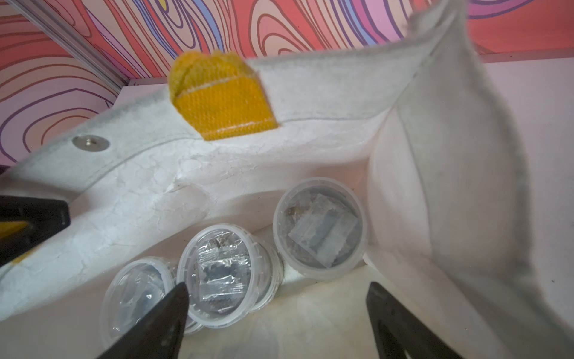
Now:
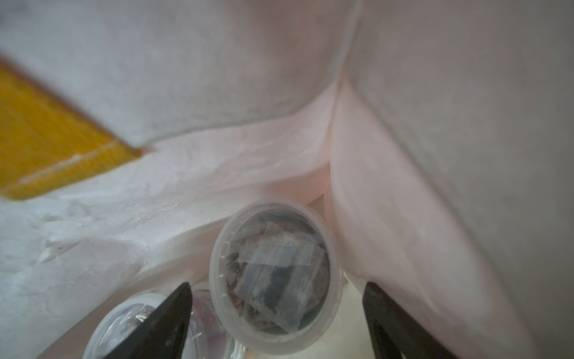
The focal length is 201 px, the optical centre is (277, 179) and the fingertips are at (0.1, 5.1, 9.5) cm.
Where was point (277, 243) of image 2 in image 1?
[323, 209]
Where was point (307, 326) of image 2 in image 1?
[338, 266]
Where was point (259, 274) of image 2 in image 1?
[307, 227]
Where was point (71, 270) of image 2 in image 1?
[176, 202]
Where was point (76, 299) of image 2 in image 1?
[171, 222]
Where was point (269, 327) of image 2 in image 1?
[310, 262]
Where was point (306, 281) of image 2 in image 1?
[341, 237]
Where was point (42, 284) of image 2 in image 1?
[162, 206]
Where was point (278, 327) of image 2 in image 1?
[317, 262]
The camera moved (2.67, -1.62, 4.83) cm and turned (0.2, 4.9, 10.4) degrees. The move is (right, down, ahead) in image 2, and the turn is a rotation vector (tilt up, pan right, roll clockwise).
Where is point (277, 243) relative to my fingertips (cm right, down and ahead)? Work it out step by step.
Match in image 1: (323, 209)
Lens distortion: small
Without the rotation = (323, 209) rotated by (-0.2, -4.9, -10.4) degrees = (310, 202)
Disparity in y = 202 - 243 = -41 px
Pixels from centre = 202 - 179 = 23 px
Depth = (focal length * move down - pixels from centre * move ahead) / disparity = (201 * (-1.62) - 23 * 4.83) / (-41) = (-325.62 - 111.09) / (-41) = -436.71 / (-41) = 10.7 cm
Right of the camera ~ 0.0 cm
Down from the camera ~ 3.2 cm
Offset = (right, down, depth) - fingertips = (0.0, 3.2, 10.7) - (0.1, 5.1, 9.5) = (-0.1, -1.9, 1.2) cm
If I closed now, would that point be between the fingertips? no
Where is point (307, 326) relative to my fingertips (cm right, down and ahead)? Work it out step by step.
Match in image 1: (338, 266)
Lens distortion: small
Without the rotation = (338, 266) rotated by (-0.2, -4.9, -10.4) degrees = (334, 254)
Disparity in y = 254 - 326 = -72 px
Pixels from centre = 254 - 179 = 75 px
Depth = (focal length * move down - pixels from centre * move ahead) / disparity = (201 * (-1.62) - 75 * 4.83) / (-72) = (-325.62 - 362.25) / (-72) = -687.87 / (-72) = 9.6 cm
Right of the camera ~ 1.4 cm
Down from the camera ~ 6.6 cm
Offset = (right, down, depth) - fingertips = (1.4, 6.6, 9.6) - (0.1, 5.1, 9.5) = (1.3, 1.5, 0.1) cm
If I closed now, would that point be between the fingertips? maybe
